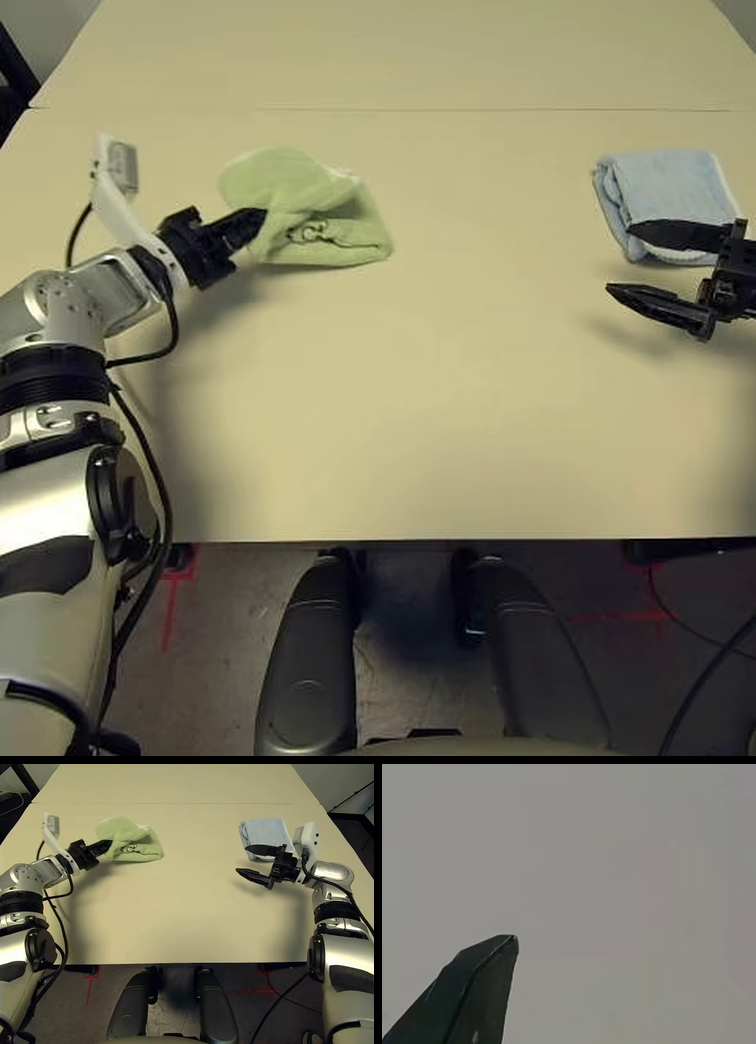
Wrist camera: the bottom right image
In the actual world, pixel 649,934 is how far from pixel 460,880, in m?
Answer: 0.093 m
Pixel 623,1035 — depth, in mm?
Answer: 192 mm
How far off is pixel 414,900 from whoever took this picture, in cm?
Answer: 23.0 cm
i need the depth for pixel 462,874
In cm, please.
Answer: 24.4 cm
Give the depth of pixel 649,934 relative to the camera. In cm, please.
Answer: 22.8 cm
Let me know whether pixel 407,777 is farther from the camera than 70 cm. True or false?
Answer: False
